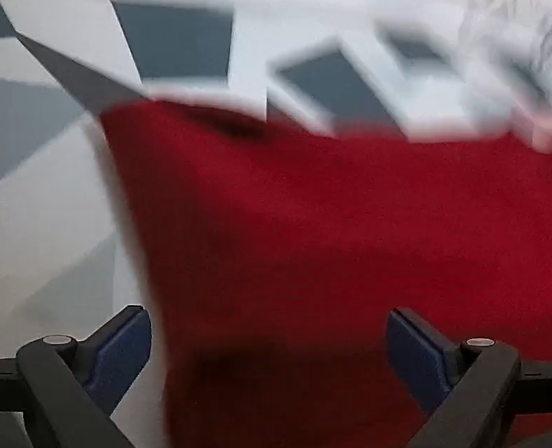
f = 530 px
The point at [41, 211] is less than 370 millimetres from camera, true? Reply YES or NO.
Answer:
YES.
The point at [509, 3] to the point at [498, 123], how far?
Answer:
Roughly 224 millimetres.
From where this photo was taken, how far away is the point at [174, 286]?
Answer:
Roughly 231 millimetres.
